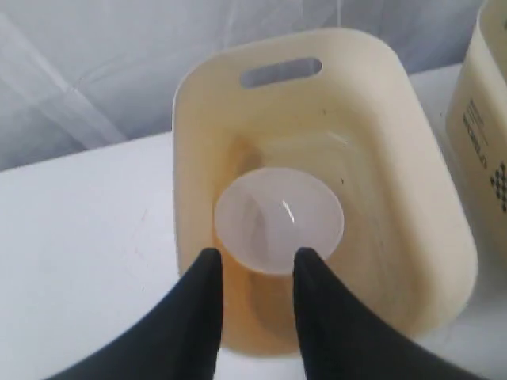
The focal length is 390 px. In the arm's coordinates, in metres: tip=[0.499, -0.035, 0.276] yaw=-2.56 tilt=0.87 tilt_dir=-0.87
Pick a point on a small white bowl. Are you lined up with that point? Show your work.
Small white bowl: at (278, 218)
Going straight down, the gripper lands at: (295, 349)
Gap right in the picture ≈ -0.010 m
Gap up in the picture ≈ 0.121 m
Picture right, in the arm's axes = (cos(yaw), sin(yaw)) = (cos(-2.56), sin(-2.56)) = (-0.836, -0.549)
Picture up, in the arm's axes = (-sin(yaw), cos(yaw)) = (0.549, -0.836)
Move = gap right × picture right + gap up × picture up = -0.010 × (-0.836, -0.549) + 0.121 × (0.549, -0.836) = (0.075, -0.096) m
Goal = tip + move = (0.499, -0.035) + (0.075, -0.096) = (0.574, -0.131) m
Distance to move = √(0.075² + (-0.096)²) = 0.122 m
Lined up (within 0.02 m)? 0.122 ≥ 0.02, so no
